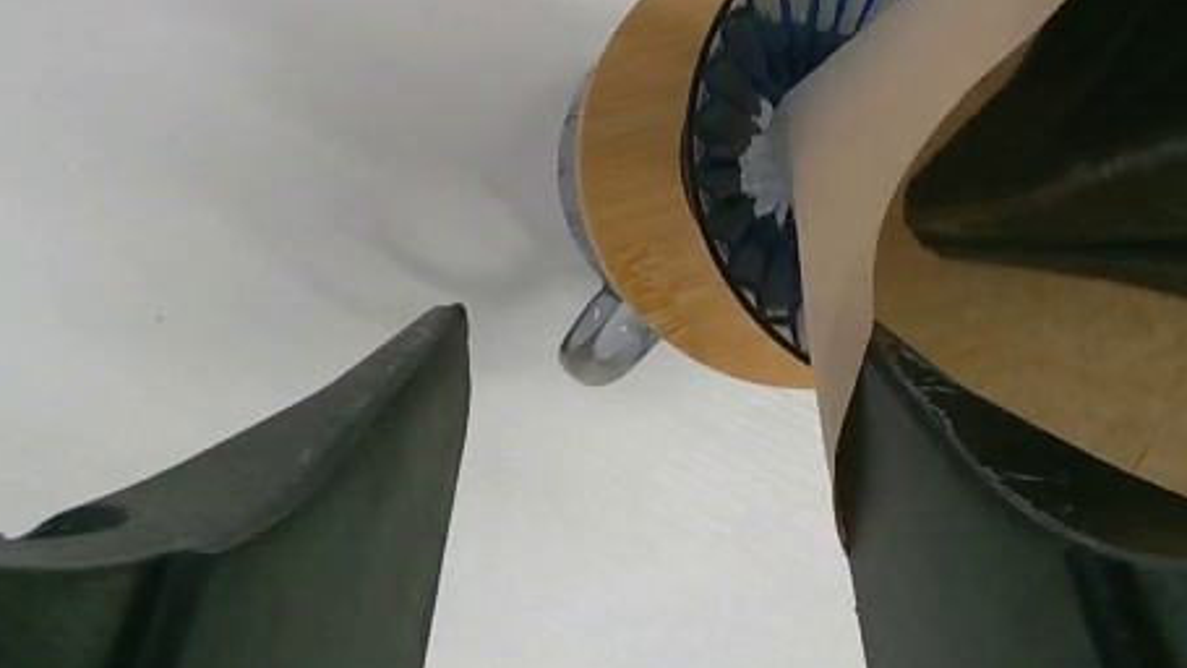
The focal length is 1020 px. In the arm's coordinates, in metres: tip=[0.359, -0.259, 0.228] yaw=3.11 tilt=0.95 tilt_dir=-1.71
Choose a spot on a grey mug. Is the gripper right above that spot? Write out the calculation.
Grey mug: pixel (596, 327)
Spot straight below the gripper: (567, 293)
Error right in the image: about 0.009 m
Error up in the image: about -0.013 m
Image right, in the arm's axes = (cos(yaw), sin(yaw)) = (cos(3.11), sin(3.11)) = (-1.000, 0.032)
Image up, in the arm's axes = (-sin(yaw), cos(yaw)) = (-0.032, -1.000)
Move = error right * image right + error up * image up = 0.009 * (-1.000, 0.032) + (-0.013) * (-0.032, -1.000) = (-0.009, 0.013) m
Goal = tip + move = (0.359, -0.259) + (-0.009, 0.013) = (0.350, -0.246) m
Distance to move = sqrt((-0.009)^2 + 0.013^2) = 0.016 m
Lined up (within 0.02 m)? 0.016 < 0.02, so yes
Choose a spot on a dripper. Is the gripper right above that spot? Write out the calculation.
Dripper: pixel (755, 147)
Spot straight below the gripper: (567, 293)
Error right in the image: about 0.028 m
Error up in the image: about 0.032 m
Image right, in the arm's axes = (cos(yaw), sin(yaw)) = (cos(3.11), sin(3.11)) = (-1.000, 0.032)
Image up, in the arm's axes = (-sin(yaw), cos(yaw)) = (-0.032, -1.000)
Move = error right * image right + error up * image up = 0.028 * (-1.000, 0.032) + 0.032 * (-0.032, -1.000) = (-0.029, -0.031) m
Goal = tip + move = (0.359, -0.259) + (-0.029, -0.031) = (0.330, -0.290) m
Distance to move = sqrt((-0.029)^2 + (-0.031)^2) = 0.042 m
Lined up (within 0.02 m)? 0.042 >= 0.02, so no
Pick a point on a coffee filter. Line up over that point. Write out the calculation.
Coffee filter: pixel (1036, 343)
Spot straight below the gripper: (567, 293)
Error right in the image: about 0.074 m
Error up in the image: about -0.006 m
Image right, in the arm's axes = (cos(yaw), sin(yaw)) = (cos(3.11), sin(3.11)) = (-1.000, 0.032)
Image up, in the arm's axes = (-sin(yaw), cos(yaw)) = (-0.032, -1.000)
Move = error right * image right + error up * image up = 0.074 * (-1.000, 0.032) + (-0.006) * (-0.032, -1.000) = (-0.074, 0.008) m
Goal = tip + move = (0.359, -0.259) + (-0.074, 0.008) = (0.285, -0.251) m
Distance to move = sqrt((-0.074)^2 + 0.008^2) = 0.074 m
Lined up to begin with (within 0.02 m)? 0.074 >= 0.02, so no
